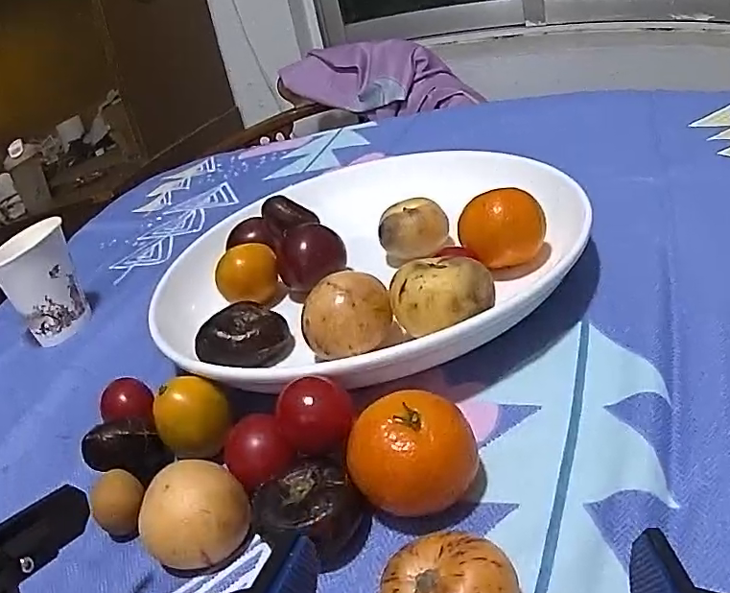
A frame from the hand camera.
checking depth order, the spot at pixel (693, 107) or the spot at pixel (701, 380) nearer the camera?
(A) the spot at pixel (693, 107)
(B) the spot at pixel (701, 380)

B

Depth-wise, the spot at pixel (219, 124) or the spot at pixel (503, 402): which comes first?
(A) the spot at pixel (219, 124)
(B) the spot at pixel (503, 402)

B

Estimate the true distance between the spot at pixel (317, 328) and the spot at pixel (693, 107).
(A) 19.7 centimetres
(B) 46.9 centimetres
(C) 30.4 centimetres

B

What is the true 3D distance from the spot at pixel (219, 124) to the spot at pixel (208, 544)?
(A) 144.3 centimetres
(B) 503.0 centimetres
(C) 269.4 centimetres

A

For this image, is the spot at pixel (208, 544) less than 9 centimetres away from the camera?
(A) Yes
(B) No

B

